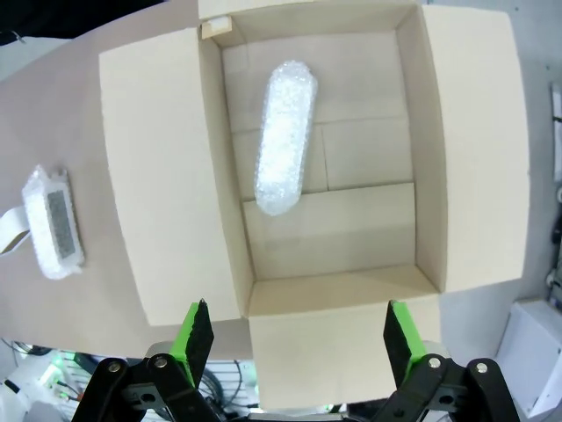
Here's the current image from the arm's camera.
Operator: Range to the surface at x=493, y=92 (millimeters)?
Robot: roughly 290 millimeters
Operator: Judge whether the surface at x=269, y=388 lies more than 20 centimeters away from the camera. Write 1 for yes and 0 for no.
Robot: 1
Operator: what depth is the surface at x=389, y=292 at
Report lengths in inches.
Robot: roughly 15.5 inches
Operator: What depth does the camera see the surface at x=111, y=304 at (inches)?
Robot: roughly 20.1 inches
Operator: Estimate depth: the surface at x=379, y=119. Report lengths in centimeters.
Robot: roughly 40.8 centimeters
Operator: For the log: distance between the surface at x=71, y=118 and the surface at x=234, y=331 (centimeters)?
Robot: roughly 45.0 centimeters
